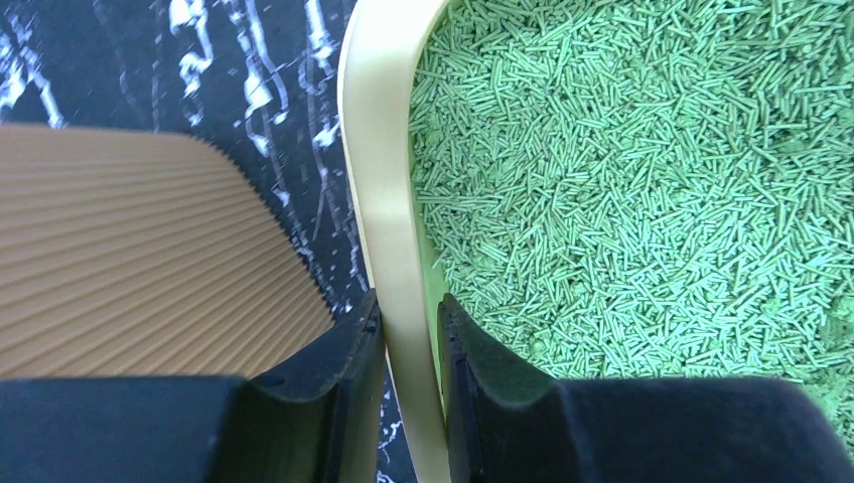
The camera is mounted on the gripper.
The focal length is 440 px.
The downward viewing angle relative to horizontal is 72°.
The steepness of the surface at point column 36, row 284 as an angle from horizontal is 84°.
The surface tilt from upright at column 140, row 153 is 1°.
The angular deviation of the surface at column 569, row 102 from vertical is 81°.
